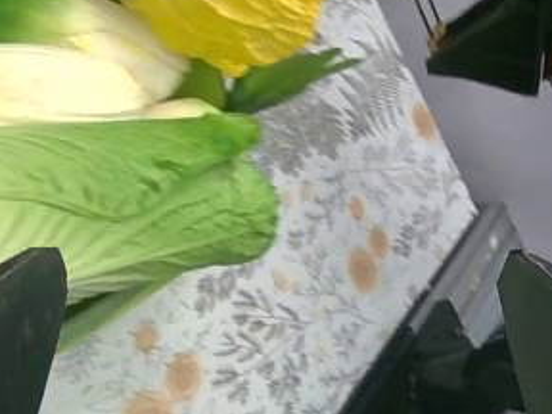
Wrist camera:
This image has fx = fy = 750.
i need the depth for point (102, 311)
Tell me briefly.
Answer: Around 351 mm.
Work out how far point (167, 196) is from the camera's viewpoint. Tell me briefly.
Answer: I'd estimate 333 mm.
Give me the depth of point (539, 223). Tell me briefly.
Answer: 866 mm.
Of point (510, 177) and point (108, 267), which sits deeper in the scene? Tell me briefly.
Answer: The more distant is point (510, 177).
